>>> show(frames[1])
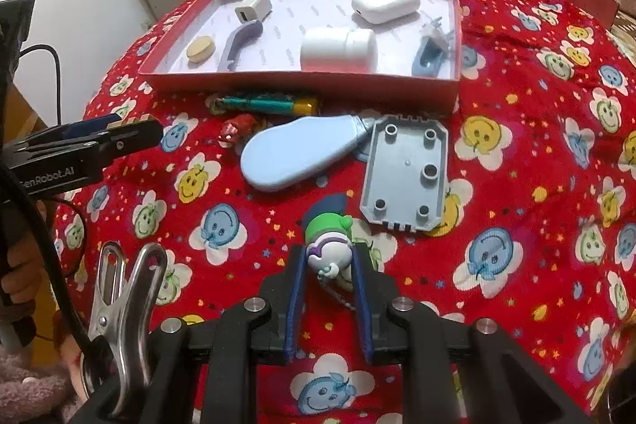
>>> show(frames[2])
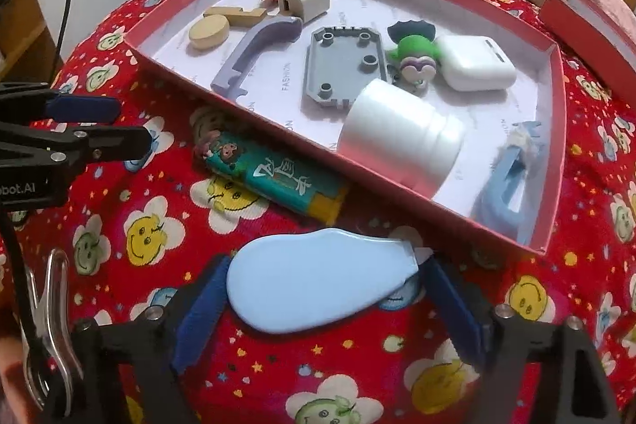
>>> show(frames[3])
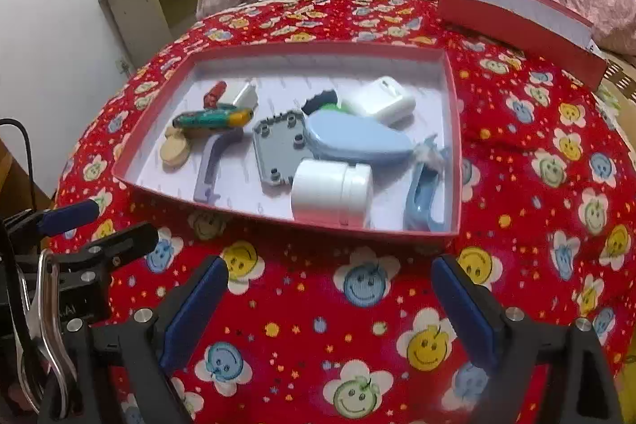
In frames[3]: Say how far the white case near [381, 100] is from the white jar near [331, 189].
The 3D distance between the white case near [381, 100] and the white jar near [331, 189] comes to 9.3 centimeters.

